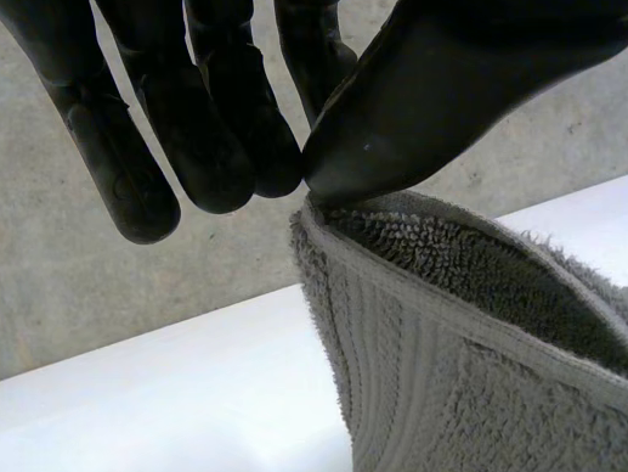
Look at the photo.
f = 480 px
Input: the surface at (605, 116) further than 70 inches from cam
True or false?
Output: false
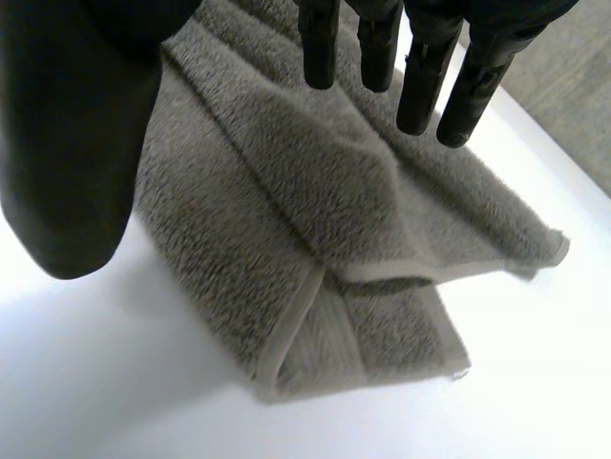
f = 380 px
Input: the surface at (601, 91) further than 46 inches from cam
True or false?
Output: false
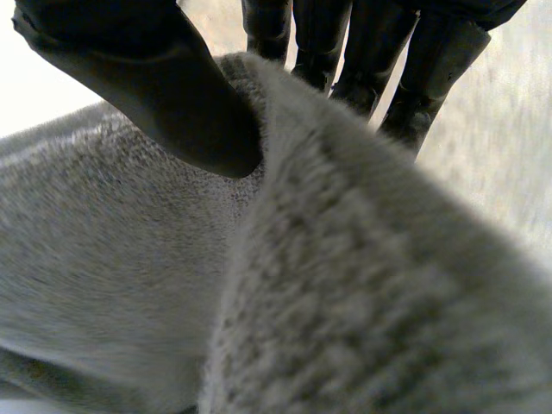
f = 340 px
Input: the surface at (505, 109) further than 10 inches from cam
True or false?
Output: true
